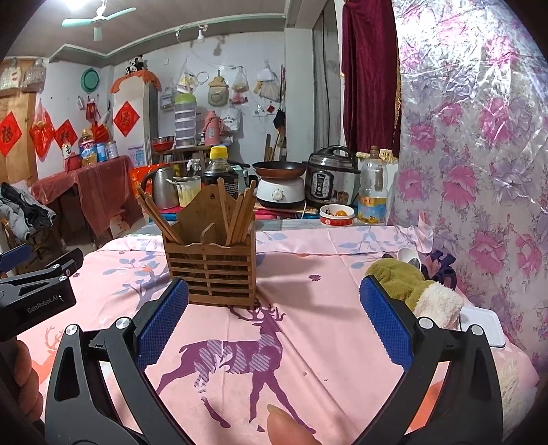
Tell me the distance from the viewpoint to point (117,144).
Answer:
1.949 m.
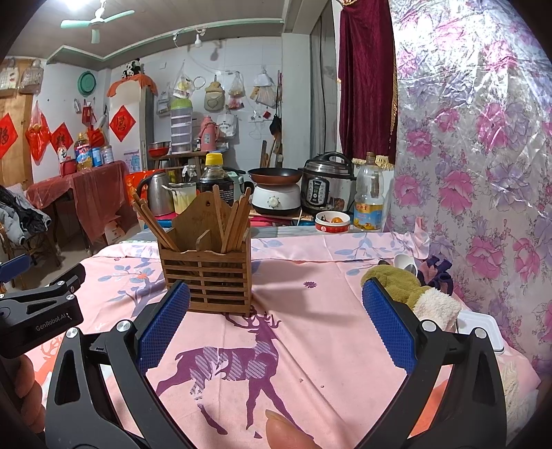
Tell me the distance from the viewpoint to point (140,99).
Answer:
1.747 m.
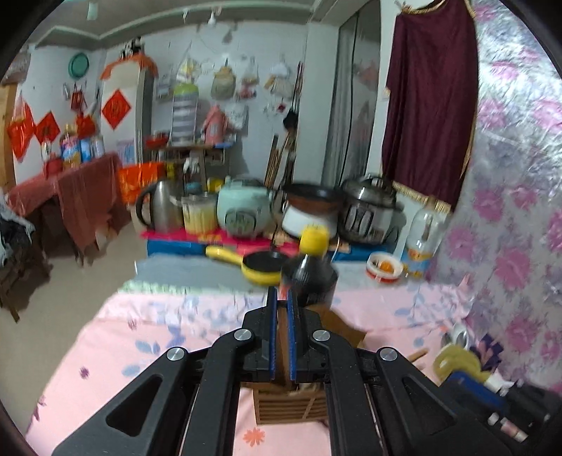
Tell me the distance from the viewpoint to point (260,73).
Answer:
1.717 m.
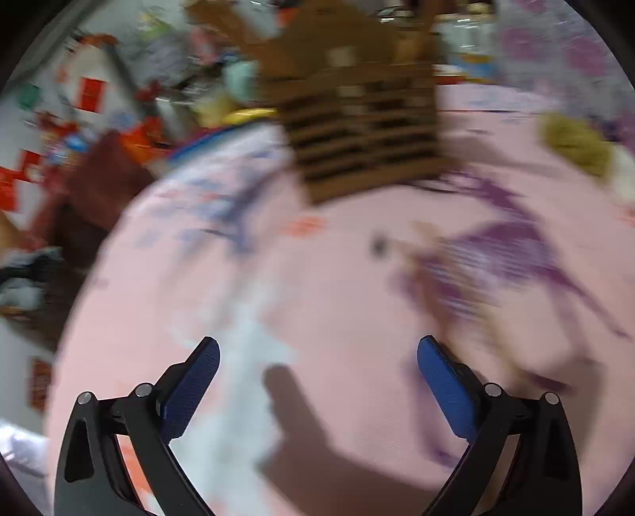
Tell me the distance from the viewpoint to point (449,391).
Answer:
0.077 m.
